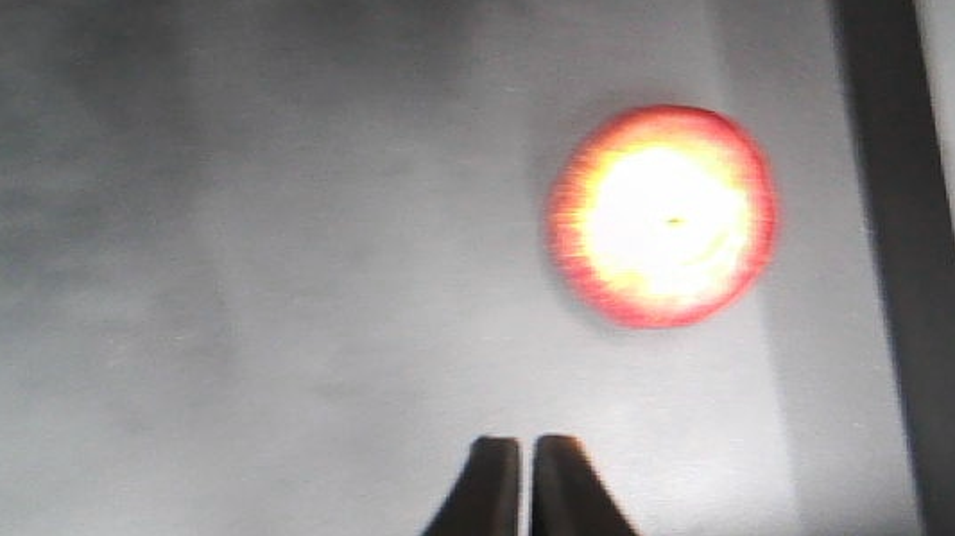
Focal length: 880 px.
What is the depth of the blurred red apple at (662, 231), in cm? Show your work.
Actual span: about 7.2 cm
Edge pixels: (662, 108), (662, 327)
Span in the image = 327 - 108 = 219 px
Distance from the camera = focal length * actual span / span in the image = 880 * 7.2 / 219 = 28.9 cm
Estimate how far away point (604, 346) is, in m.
0.359
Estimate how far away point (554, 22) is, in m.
0.355
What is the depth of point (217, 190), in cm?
36.0
